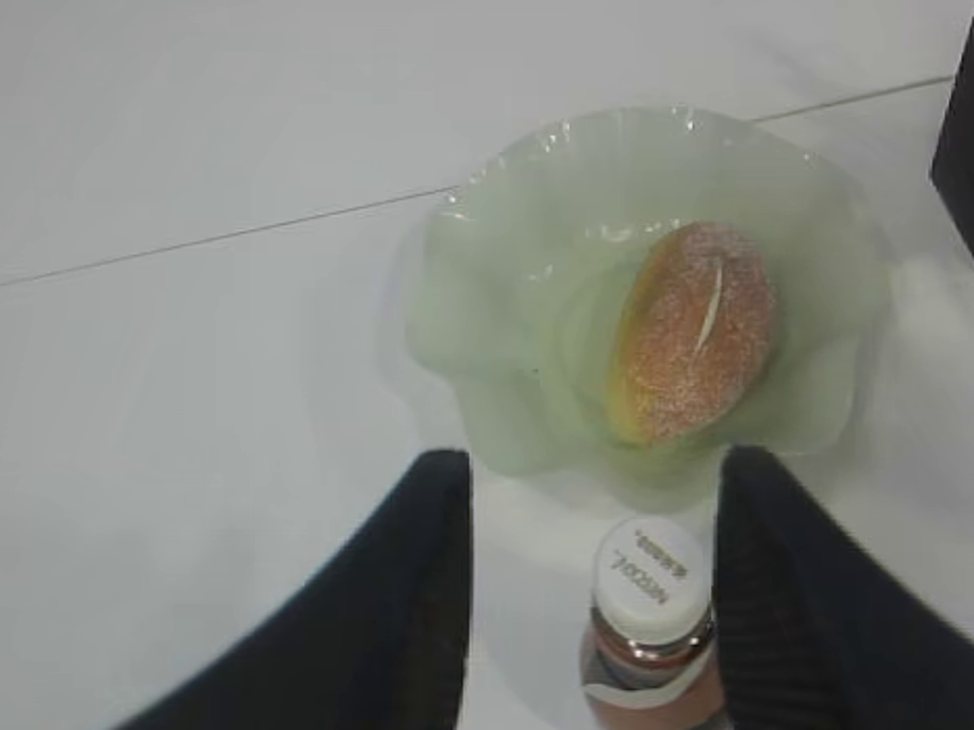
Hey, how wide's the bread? 66mm.
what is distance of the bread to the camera 438mm.
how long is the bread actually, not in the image 102mm.
